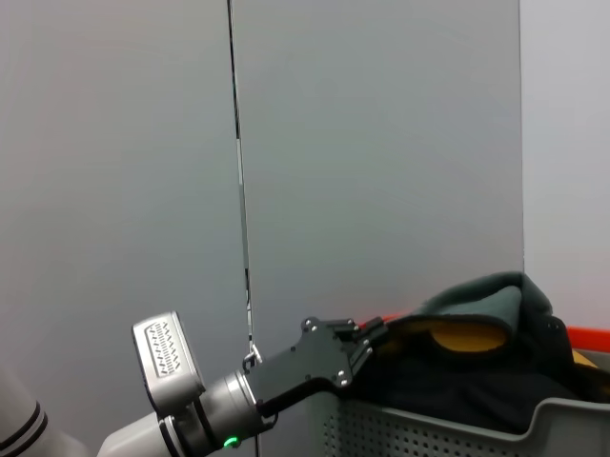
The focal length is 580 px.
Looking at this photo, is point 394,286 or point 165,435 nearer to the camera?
point 165,435

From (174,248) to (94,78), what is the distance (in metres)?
0.216

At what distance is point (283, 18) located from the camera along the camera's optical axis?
28.15 inches

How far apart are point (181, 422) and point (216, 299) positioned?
27.6cm

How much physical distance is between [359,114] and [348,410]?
37.2cm

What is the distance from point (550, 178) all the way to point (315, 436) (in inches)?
17.06

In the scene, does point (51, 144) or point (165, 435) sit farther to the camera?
point (51, 144)

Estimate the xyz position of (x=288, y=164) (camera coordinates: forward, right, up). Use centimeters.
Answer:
(71.8, -2.9, 8.2)

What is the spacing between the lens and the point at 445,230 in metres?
0.766

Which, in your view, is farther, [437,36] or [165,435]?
[437,36]

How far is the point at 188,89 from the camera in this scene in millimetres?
693

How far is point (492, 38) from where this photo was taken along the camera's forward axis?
76.3 cm

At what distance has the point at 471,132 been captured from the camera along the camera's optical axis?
2.509 feet

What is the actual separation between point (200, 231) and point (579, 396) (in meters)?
0.435

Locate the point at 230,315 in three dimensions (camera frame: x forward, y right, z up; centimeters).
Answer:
(70.7, -10.0, -10.5)

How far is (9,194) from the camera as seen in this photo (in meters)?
0.663

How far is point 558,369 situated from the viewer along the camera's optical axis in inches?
19.53

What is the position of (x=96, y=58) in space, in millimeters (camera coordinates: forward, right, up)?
(674, -248, 199)

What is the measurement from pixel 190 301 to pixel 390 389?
282 mm

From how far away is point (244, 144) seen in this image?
706mm

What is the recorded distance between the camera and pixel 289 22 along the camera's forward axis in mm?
716
